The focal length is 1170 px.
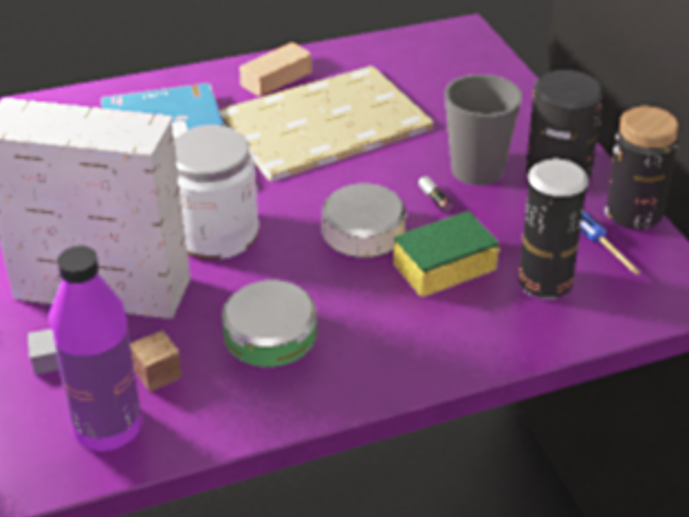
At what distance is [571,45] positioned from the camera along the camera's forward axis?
1592 mm

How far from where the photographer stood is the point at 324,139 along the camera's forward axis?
132.2cm

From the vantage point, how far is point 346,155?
1311 millimetres

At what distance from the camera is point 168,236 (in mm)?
1070

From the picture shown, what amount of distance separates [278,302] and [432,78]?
0.478 meters

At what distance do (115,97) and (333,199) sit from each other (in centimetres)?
33.4

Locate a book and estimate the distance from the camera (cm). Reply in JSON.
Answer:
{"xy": [324, 122], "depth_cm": 134.9}

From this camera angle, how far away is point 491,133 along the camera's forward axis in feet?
3.987

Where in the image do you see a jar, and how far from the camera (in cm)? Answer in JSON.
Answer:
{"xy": [641, 168], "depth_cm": 115.3}

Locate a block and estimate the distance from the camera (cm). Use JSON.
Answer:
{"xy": [155, 361], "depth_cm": 102.9}

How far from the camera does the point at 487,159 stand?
1243mm

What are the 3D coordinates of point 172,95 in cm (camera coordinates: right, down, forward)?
(-20.2, -19.1, 137.2)

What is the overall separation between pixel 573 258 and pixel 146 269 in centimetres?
39.8

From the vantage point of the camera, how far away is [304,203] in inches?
49.17

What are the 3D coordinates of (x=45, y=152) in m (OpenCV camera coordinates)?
(-0.258, -0.091, 1.013)

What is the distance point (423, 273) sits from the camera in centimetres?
111.6

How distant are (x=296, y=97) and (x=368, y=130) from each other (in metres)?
0.111
